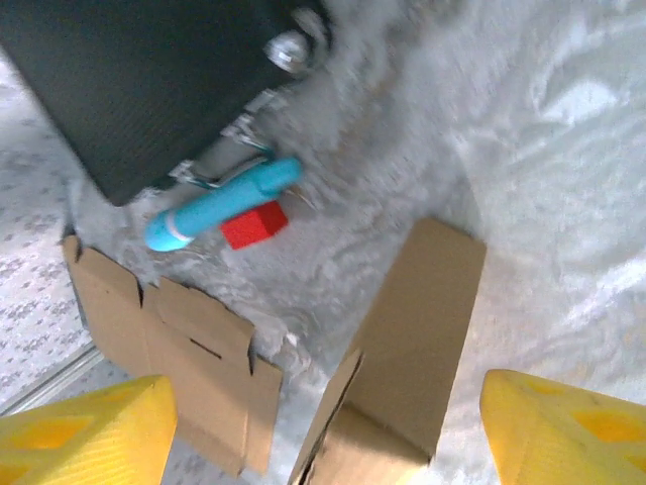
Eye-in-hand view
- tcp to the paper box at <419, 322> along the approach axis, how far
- Around 9.8 centimetres.
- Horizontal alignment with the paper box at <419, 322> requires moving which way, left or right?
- Right.
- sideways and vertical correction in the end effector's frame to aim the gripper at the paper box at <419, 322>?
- 4.9 centimetres to the right and 5.3 centimetres down.
